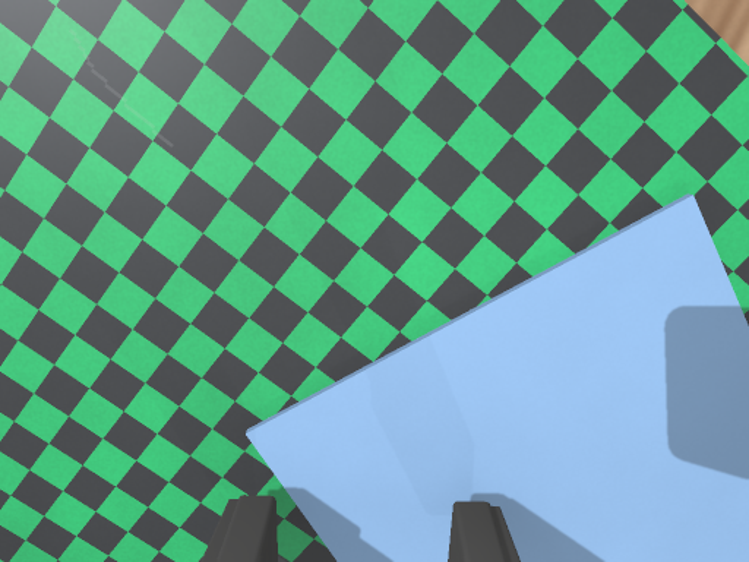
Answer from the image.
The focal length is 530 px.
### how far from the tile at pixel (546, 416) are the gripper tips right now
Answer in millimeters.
My estimate: 49 mm.

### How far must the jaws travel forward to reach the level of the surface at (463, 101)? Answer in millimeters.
Roughly 14 mm ahead of the tips.

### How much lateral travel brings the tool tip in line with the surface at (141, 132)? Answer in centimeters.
It comes to 4.4 cm left.

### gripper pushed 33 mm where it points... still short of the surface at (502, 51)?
No.

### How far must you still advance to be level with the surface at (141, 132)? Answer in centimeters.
Estimated 1.4 cm.

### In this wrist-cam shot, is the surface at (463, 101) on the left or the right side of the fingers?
Going by the photo, right.

